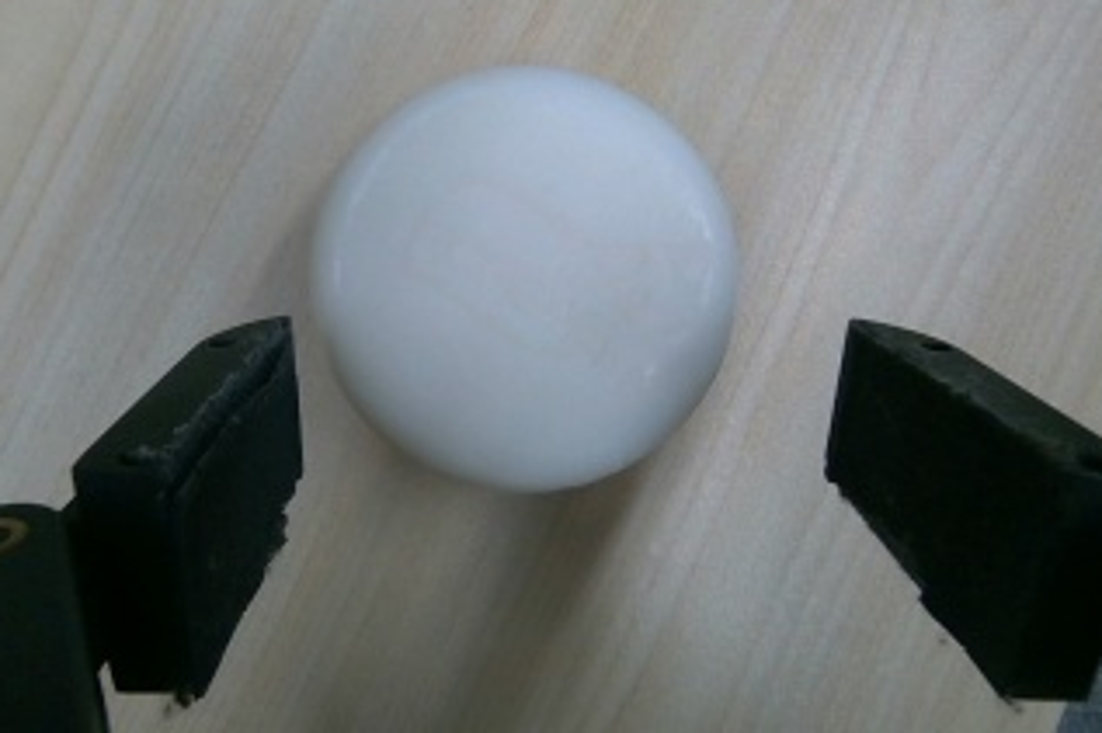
gripper opening for the round white soap bar near x=523, y=272	6 cm
